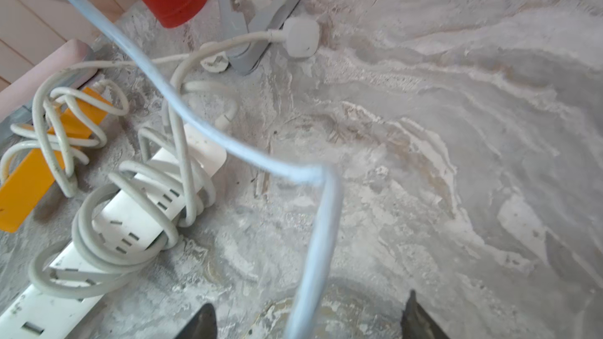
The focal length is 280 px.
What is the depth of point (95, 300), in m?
0.207
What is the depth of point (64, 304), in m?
0.198
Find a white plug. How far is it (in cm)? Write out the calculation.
Pixel: (301, 29)
Edge pixels: (286, 37), (319, 37)
Span in the image = 319 - 286 = 33 px
Real span ~ 3.5 cm
Distance = focal length * real span / span in the image = 280 * 3.5 / 33 = 29.7 cm
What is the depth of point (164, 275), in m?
0.231
